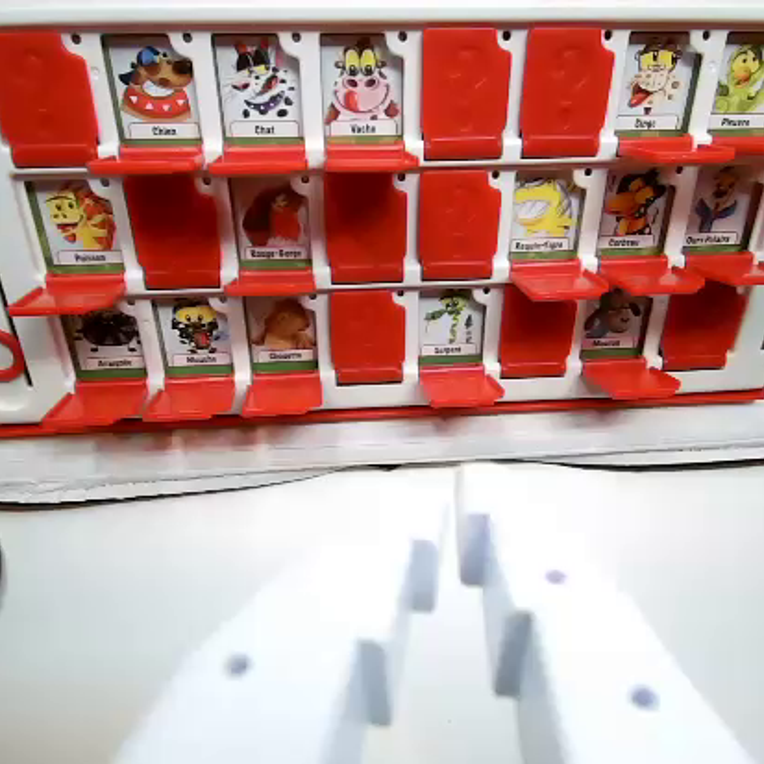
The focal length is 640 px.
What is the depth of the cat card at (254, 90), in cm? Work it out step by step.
Physical span ≈ 2.4 cm
Edge pixels: (221, 93), (298, 88)
Span in pixels = √((298 - 221)² + (93 - 88)²) = 77 px
Distance from the camera = focal length · physical span / span in pixels = 640 · 2.4 / 77 = 19.9 cm
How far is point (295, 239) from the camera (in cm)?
22.3
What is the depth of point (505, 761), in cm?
23.3
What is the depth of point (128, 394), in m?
0.24
